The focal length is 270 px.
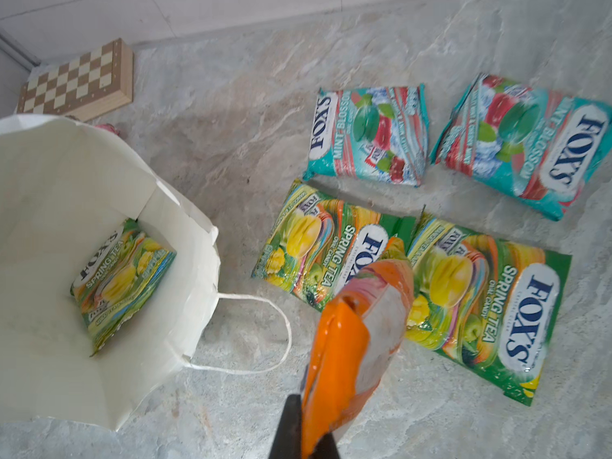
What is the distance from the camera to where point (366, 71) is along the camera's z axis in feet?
1.368

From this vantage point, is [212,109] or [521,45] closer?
[521,45]

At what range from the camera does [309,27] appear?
47.4 cm

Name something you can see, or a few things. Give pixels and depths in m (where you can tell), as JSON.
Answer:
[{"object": "green packets", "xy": [488, 294], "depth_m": 0.260}, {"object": "orange packet", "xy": [352, 327], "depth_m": 0.082}, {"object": "paper bag", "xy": [9, 192]}]

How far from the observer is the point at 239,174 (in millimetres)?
410

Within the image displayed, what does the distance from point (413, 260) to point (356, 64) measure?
0.296 m

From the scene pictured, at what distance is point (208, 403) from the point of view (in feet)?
1.023

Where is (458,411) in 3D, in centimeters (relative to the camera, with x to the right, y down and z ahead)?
(15.0, 16.7, 25.8)

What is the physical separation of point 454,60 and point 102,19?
64.5 cm

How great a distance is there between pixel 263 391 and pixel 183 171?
326mm

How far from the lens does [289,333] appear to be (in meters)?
0.316

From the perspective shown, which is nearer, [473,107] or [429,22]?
[473,107]

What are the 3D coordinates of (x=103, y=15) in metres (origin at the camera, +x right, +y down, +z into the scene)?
(-0.390, -0.385, 0.559)

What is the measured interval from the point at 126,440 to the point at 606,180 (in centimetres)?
61.3

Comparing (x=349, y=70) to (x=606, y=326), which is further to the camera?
(x=349, y=70)

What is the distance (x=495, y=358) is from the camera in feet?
0.803

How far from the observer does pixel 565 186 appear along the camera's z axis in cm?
27.4

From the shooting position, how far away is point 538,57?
36.3 centimetres
